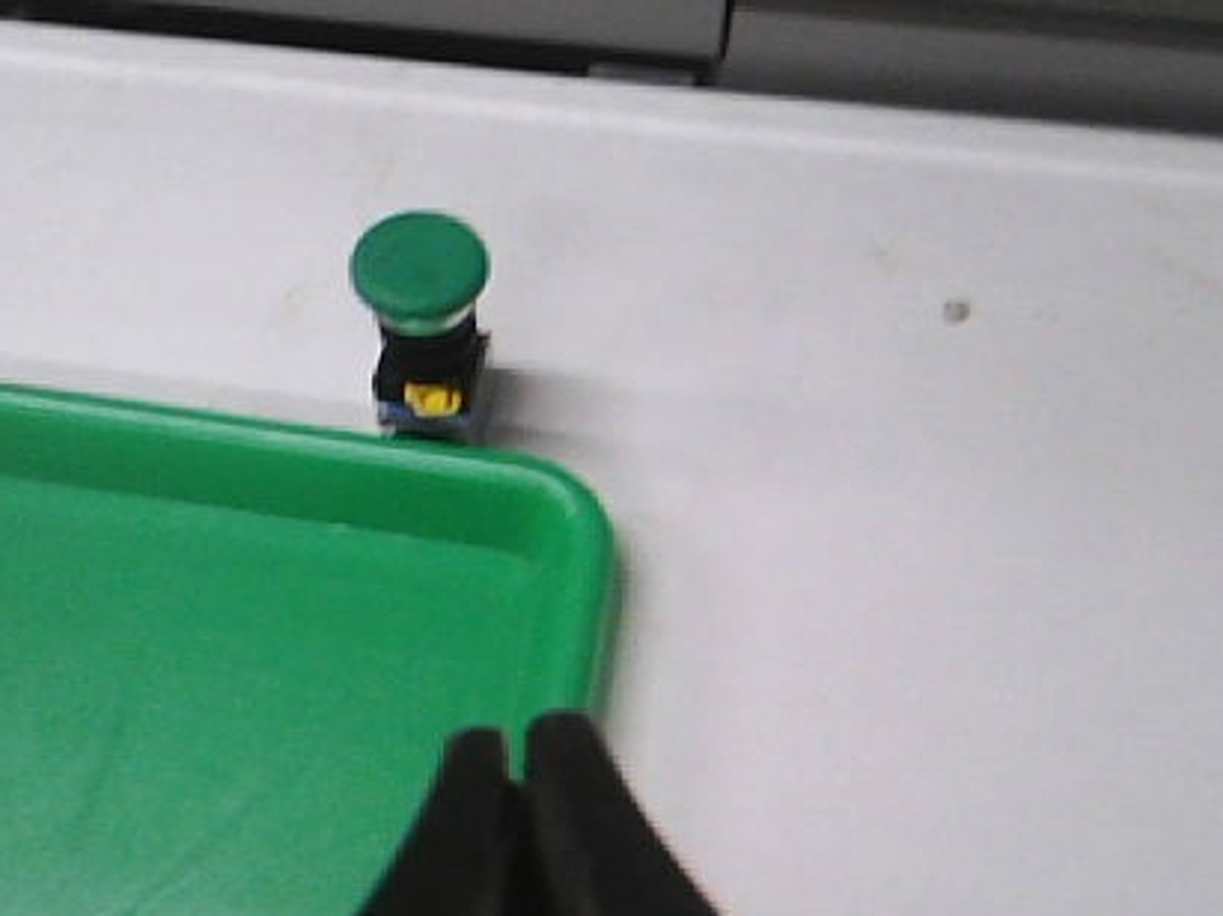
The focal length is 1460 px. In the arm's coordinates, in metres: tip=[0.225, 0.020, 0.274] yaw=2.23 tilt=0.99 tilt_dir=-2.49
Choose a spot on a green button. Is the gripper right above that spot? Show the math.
Green button: at (421, 263)
Going straight down, the gripper lands: below the image
Error right in the image: about -0.029 m
Error up in the image: about 0.230 m
Image right, in the arm's axes = (cos(yaw), sin(yaw)) = (cos(2.23), sin(2.23)) = (-0.612, 0.790)
Image up, in the arm's axes = (-sin(yaw), cos(yaw)) = (-0.790, -0.612)
Move = error right * image right + error up * image up = -0.029 * (-0.612, 0.790) + 0.230 * (-0.790, -0.612) = (-0.164, -0.164) m
Target = tip + move = (0.225, 0.020) + (-0.164, -0.164) = (0.061, -0.144) m
Length of the move = sqrt((-0.164)^2 + (-0.164)^2) = 0.232 m
Lined up (within 0.02 m)? 0.232 >= 0.02, so no
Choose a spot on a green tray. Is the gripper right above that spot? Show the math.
Green tray: at (72, 691)
Going straight down, the gripper lands: below the image
Error right in the image: about -0.129 m
Error up in the image: about 0.143 m
Image right, in the arm's axes = (cos(yaw), sin(yaw)) = (cos(2.23), sin(2.23)) = (-0.612, 0.790)
Image up, in the arm's axes = (-sin(yaw), cos(yaw)) = (-0.790, -0.612)
Move = error right * image right + error up * image up = -0.129 * (-0.612, 0.790) + 0.143 * (-0.790, -0.612) = (-0.034, -0.189) m
Target = tip + move = (0.225, 0.020) + (-0.034, -0.189) = (0.191, -0.169) m
Length of the move = sqrt((-0.034)^2 + (-0.189)^2) = 0.192 m
Lined up (within 0.02 m)? 0.192 >= 0.02, so no
